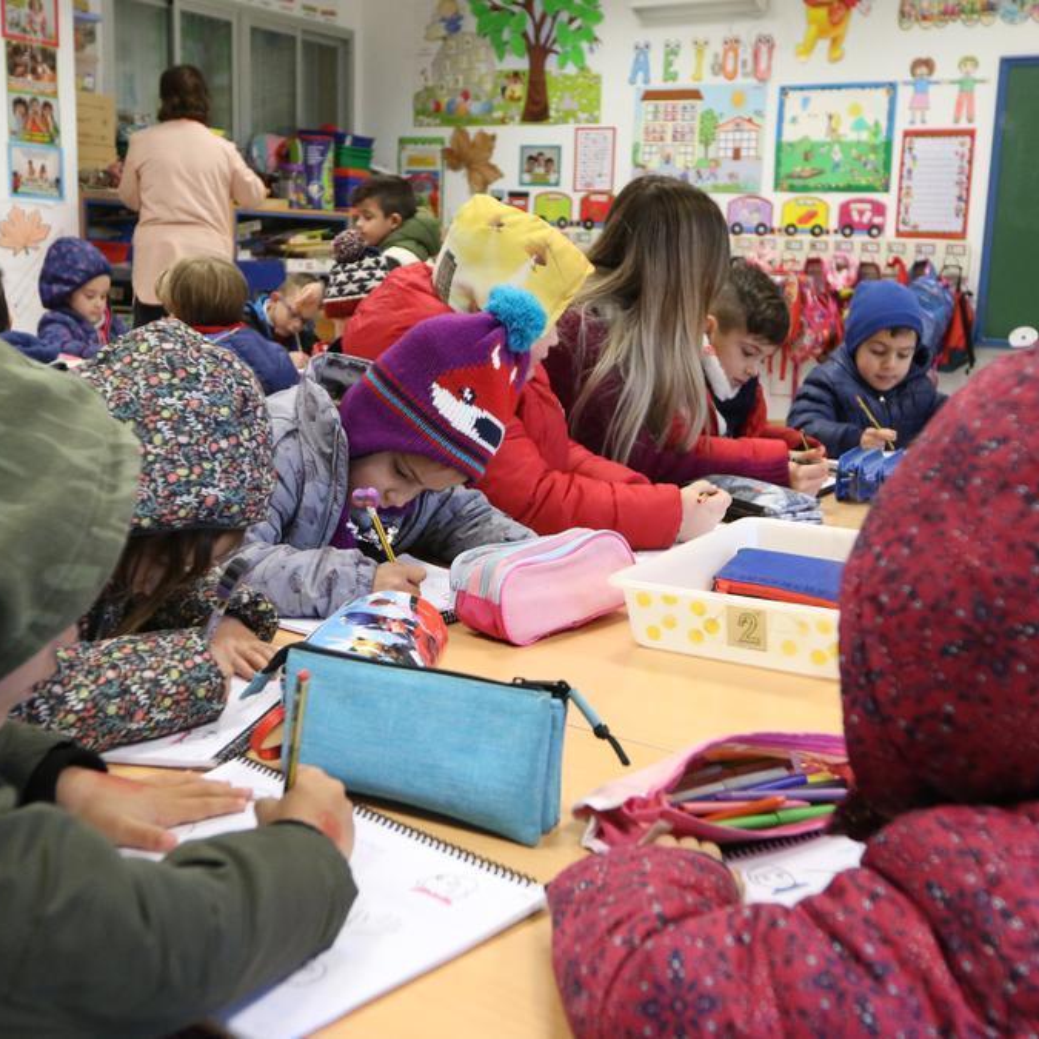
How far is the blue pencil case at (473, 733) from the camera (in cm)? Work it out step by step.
Endpoints: (283, 704), (626, 755)
Physical span ≈ 30.1 cm
Span in pixels = √((626 - 283)² + (755 - 704)²) = 347 px
Focal length ≈ 1220 px
Depth = focal length × physical span / span in pixels = 1220 × 30.1 / 347 = 105.8 cm
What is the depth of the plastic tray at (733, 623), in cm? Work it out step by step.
Endpoints: (618, 582), (838, 611)
Physical span ≈ 28.3 cm
Span in pixels = √((838 - 618)² + (611 - 582)²) = 222 px
Depth = focal length × physical span / span in pixels = 1220 × 28.3 / 222 = 155.5 cm
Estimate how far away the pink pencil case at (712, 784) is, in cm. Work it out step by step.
Endpoints: (577, 815), (849, 772)
Physical span ≈ 24.0 cm
Span in pixels = √((849 - 577)² + (815 - 772)²) = 275 px
Depth = focal length × physical span / span in pixels = 1220 × 24.0 / 275 = 106.5 cm
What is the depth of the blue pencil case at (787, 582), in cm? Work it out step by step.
Endpoints: (720, 568), (841, 584)
Physical span ≈ 16.9 cm
Span in pixels = √((841 - 720)² + (584 - 568)²) = 122 px
Depth = focal length × physical span / span in pixels = 1220 × 16.9 / 122 = 169.0 cm
